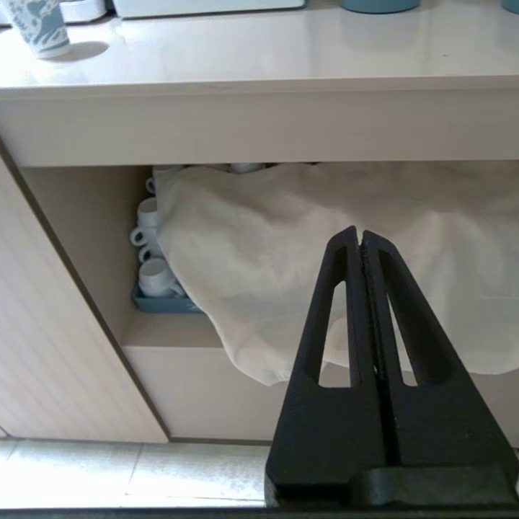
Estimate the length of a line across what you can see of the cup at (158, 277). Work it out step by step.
Actual span: about 7.5 cm
Edges: (158, 258), (158, 296)
Span in the image = 296 - 258 = 38 px
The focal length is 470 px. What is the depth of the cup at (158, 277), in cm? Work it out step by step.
Distance = focal length * actual span / span in the image = 470 * 7.5 / 38 = 92.8 cm
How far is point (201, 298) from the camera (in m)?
0.865
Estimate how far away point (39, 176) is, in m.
0.668
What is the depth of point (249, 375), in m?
0.890
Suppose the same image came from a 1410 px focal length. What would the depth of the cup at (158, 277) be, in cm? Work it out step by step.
Distance = focal length * actual span / span in the image = 1410 * 7.5 / 38 = 278.3 cm
